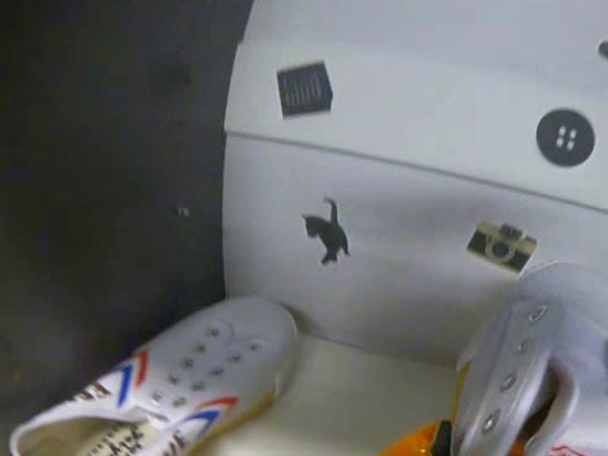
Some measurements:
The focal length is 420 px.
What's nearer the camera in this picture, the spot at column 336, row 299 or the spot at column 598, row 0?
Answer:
The spot at column 598, row 0.
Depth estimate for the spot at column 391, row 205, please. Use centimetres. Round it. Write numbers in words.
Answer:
Twenty-six centimetres.
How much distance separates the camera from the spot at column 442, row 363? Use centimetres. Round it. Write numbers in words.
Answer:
Twenty-eight centimetres.
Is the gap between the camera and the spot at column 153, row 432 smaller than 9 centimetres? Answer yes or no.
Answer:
No.
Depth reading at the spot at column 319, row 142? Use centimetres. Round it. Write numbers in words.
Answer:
Twenty-seven centimetres.
